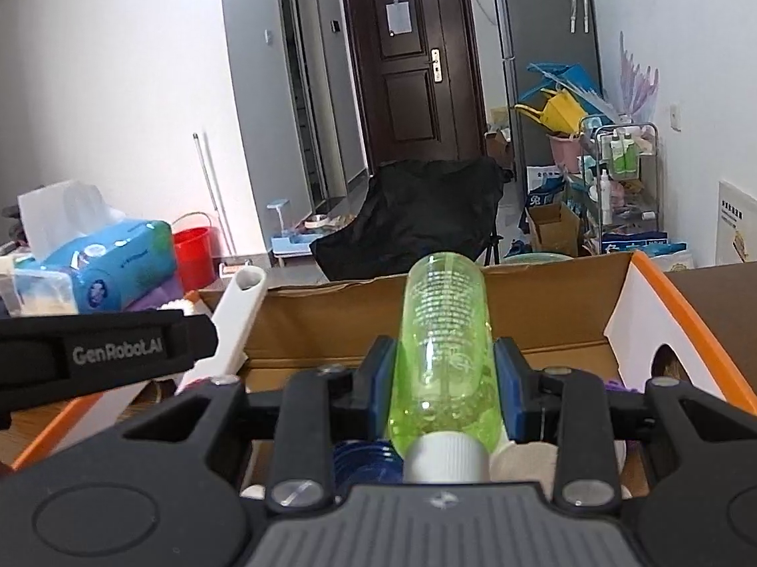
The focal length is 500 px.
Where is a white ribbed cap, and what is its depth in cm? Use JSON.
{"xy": [438, 458], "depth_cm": 9.8}
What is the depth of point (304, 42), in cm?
370.4
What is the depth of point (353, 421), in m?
0.091
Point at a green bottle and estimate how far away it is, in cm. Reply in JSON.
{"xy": [445, 389], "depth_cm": 11.7}
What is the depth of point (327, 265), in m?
1.450
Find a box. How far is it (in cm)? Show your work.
Position in the image: (556, 226)
Edges: (531, 230), (579, 230)
Apparent size = 579 − 531 = 48 px
Actual size ≈ 21.1 cm
Depth = focal length × actual size / apparent size = 500 × 21.1 / 48 = 219.8 cm
